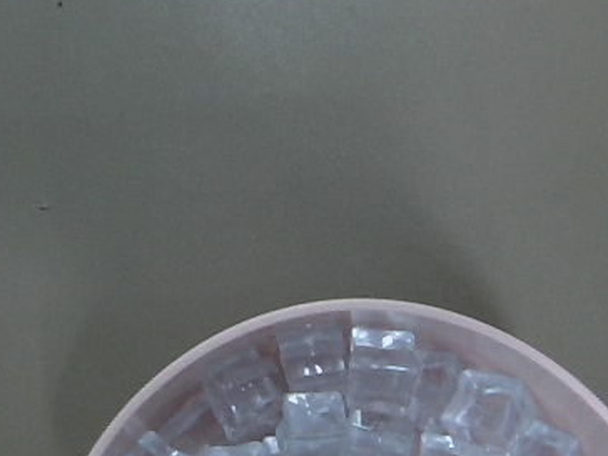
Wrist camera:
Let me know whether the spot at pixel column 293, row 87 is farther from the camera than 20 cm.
yes
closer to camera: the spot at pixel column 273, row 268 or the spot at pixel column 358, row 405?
spot at pixel column 358, row 405
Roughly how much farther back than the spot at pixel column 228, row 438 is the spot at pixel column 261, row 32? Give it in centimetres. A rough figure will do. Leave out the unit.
6
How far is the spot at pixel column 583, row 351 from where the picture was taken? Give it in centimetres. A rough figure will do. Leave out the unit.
35
